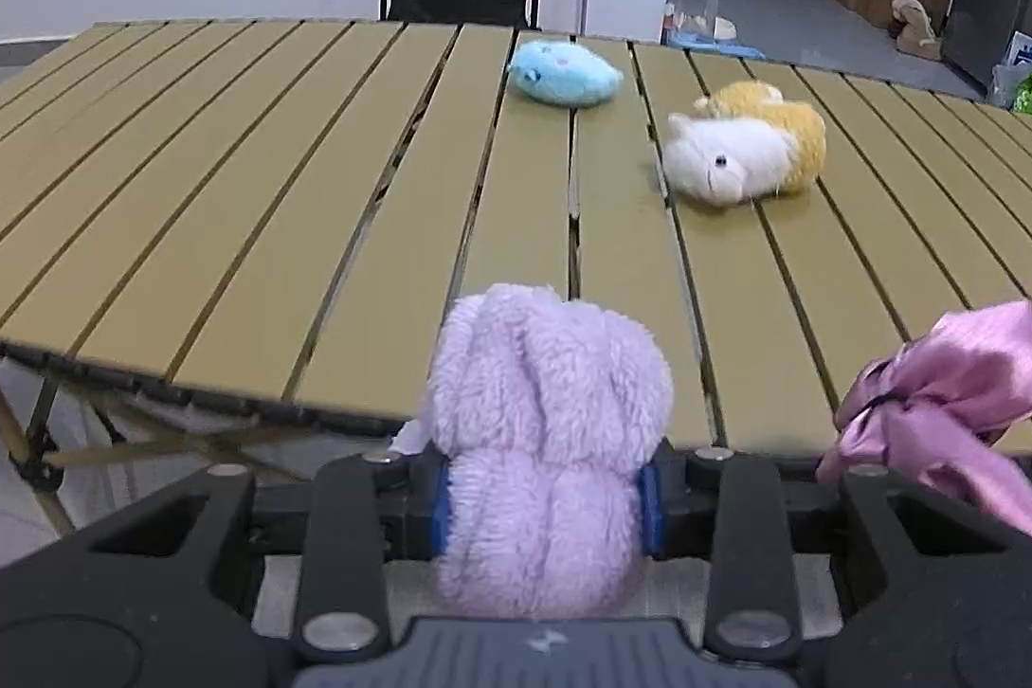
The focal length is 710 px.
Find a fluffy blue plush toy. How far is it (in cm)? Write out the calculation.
Pixel: (561, 74)
Endpoints: (511, 61), (617, 88)
Size in the image = sqrt((617 - 511)^2 + (88 - 61)^2) = 109 px
Actual size ≈ 8.7 cm
Depth = focal length * actual size / size in the image = 710 * 8.7 / 109 = 56.7 cm
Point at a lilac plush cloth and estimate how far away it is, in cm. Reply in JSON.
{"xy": [545, 407], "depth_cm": 11.6}
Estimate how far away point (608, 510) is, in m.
0.110
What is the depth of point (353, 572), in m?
0.070
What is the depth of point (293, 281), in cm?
34.4
